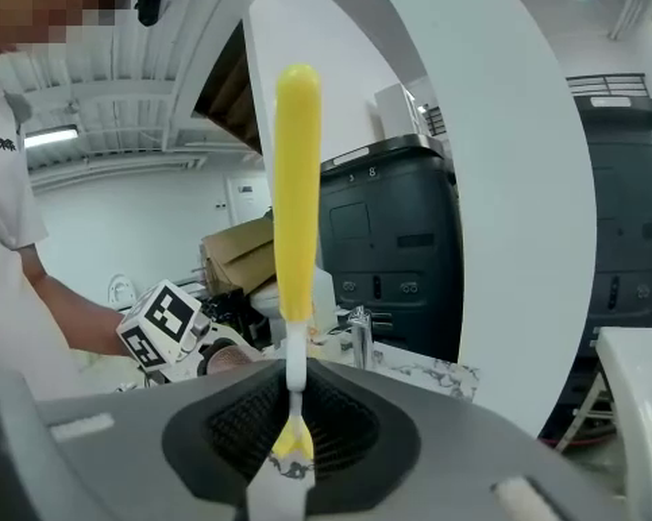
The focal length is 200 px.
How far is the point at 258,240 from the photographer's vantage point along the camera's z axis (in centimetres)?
133.6

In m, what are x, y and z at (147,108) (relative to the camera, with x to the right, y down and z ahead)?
(-2.017, -1.813, 1.512)

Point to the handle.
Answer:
(296,181)

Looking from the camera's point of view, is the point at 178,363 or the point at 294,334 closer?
the point at 294,334

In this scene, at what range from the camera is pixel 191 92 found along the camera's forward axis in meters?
1.39

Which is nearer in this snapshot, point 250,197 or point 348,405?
point 348,405

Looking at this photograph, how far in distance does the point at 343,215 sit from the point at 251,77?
3.289ft

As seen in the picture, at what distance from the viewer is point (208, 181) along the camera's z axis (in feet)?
10.31

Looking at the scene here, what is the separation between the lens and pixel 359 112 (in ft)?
4.87

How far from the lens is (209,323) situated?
0.24 meters

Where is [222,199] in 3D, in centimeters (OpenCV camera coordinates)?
(-186.4, -113.0, 332.3)

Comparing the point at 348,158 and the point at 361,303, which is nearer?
the point at 348,158

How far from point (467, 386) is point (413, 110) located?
2094mm

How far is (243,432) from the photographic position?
0.06 m

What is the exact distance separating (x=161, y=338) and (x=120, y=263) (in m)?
3.55

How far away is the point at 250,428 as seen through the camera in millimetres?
66

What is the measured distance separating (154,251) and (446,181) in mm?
3654

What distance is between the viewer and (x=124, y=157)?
6.442ft
